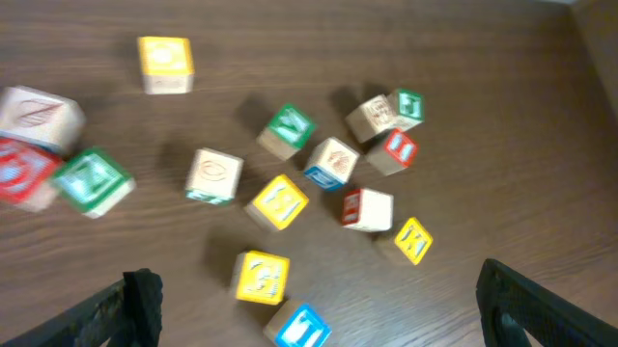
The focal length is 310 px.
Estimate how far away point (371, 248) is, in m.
0.29
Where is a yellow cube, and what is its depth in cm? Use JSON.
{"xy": [168, 71], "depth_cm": 22.5}
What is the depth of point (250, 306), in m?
0.24
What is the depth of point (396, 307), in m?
0.28
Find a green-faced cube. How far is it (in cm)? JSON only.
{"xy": [93, 181], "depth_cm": 18.9}
